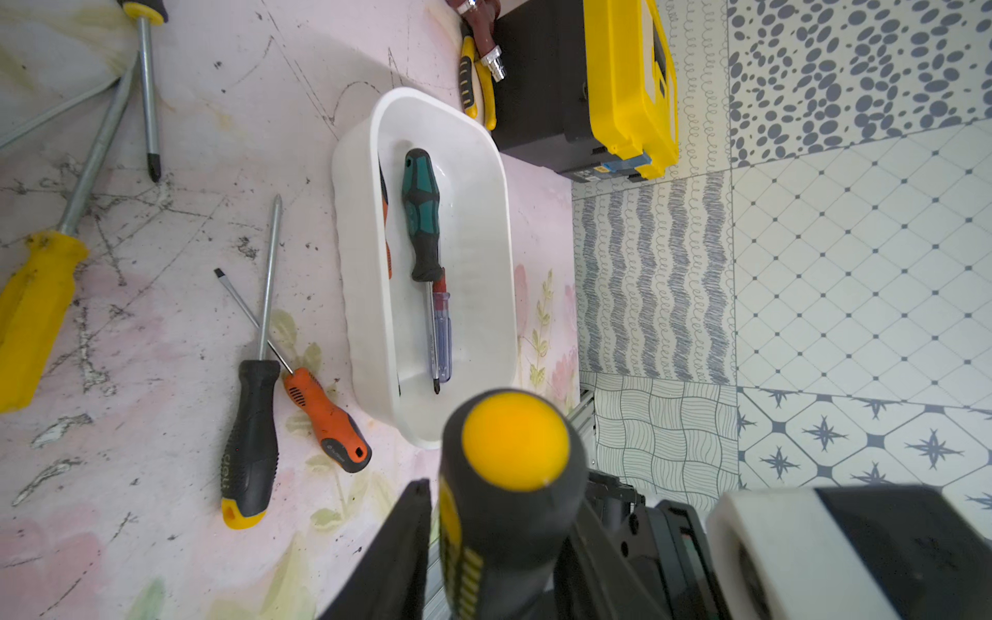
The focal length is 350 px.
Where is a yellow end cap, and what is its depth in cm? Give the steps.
Pixel: (514, 439)
Edge pixels: (462, 442), (569, 442)
Size in pixels = 569 − 462 = 107 px
Real size ≈ 1.9 cm
Distance from the camera = focal length × real size ÷ size in pixels = 350 × 1.9 ÷ 107 = 6.2 cm
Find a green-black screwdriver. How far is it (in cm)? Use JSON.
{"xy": [421, 215], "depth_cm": 30.0}
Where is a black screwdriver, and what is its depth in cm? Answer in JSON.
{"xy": [250, 430], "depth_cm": 19.8}
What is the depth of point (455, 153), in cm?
33.6
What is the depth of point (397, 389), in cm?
22.8
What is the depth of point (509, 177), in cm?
48.2
